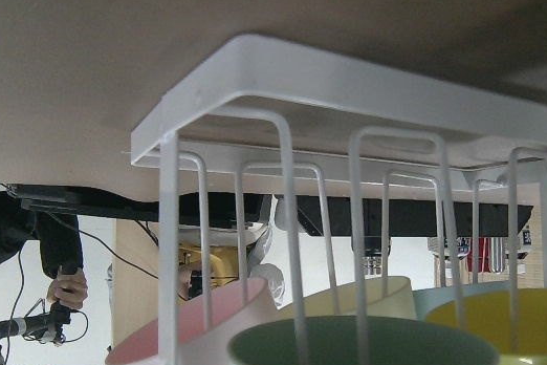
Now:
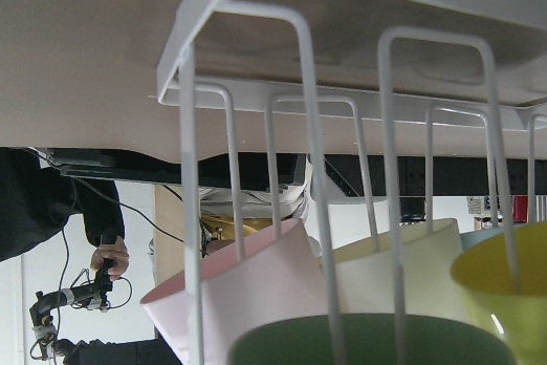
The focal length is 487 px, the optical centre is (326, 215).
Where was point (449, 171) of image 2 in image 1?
[407, 213]
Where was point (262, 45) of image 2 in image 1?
[234, 121]
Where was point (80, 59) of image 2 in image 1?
[60, 124]
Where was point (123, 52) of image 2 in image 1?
[102, 121]
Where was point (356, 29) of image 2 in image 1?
[321, 115]
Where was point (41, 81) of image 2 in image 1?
[18, 137]
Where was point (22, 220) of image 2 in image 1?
out of view
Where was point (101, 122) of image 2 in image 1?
[71, 167]
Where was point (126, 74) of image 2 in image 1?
[103, 136]
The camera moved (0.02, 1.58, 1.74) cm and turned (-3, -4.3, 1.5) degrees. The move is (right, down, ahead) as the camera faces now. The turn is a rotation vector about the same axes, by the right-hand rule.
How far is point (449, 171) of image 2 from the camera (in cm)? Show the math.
Match in image 1: (407, 213)
Lens distortion: small
With the camera's turn undone = (407, 213) rotated by (3, 4.3, -1.5) degrees = (445, 185)
Parallax in y = 185 - 171 = 14 px
Pixels from centre = 185 - 215 = -30 px
Depth = (focal length * move down - pixels from centre * move ahead) / parallax = (487 * 1.58 - (-30) * 1.74) / 14 = (769.46 - (-52.2)) / 14 = 821.66 / 14 = 58.7 cm
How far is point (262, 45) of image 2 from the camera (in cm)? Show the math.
Match in image 1: (234, 121)
Lens distortion: small
With the camera's turn undone = (234, 121) rotated by (3, 4.3, -1.5) degrees = (268, 97)
Parallax in y = 97 - 45 = 52 px
Pixels from centre = 97 - 215 = -118 px
Depth = (focal length * move down - pixels from centre * move ahead) / parallax = (487 * 1.58 - (-118) * 1.74) / 52 = (769.46 - (-205.32)) / 52 = 974.78 / 52 = 18.7 cm
